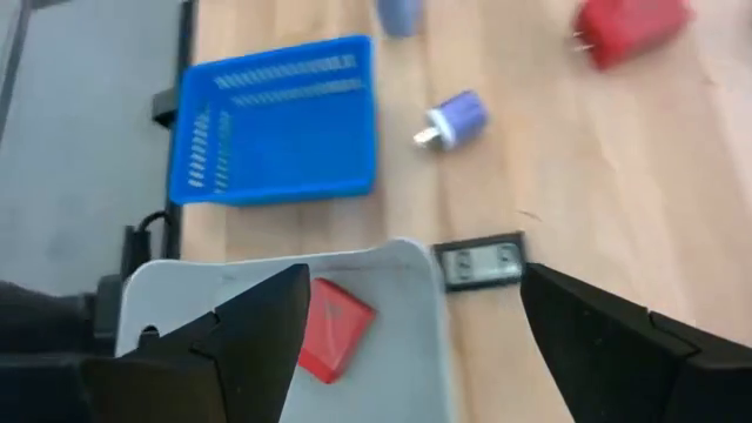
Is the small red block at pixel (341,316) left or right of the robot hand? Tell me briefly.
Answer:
Hmm, left.
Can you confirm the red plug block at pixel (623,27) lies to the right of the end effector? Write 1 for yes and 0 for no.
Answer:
1
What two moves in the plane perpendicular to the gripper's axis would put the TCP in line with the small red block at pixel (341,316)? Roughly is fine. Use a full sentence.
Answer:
Move the gripper 0.03 meters to the left and 0.10 meters down.
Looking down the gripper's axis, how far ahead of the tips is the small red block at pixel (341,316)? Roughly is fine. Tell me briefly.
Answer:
Approximately 0.12 meters.
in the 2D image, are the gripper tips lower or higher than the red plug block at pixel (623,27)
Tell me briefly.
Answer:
In the 2D image, the gripper tips appear lower than the red plug block at pixel (623,27).
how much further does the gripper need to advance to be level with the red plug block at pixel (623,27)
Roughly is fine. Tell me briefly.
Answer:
Estimated 0.19 meters.
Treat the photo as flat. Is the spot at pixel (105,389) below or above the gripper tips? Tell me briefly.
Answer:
The spot at pixel (105,389) appears below the gripper tips in the photo.
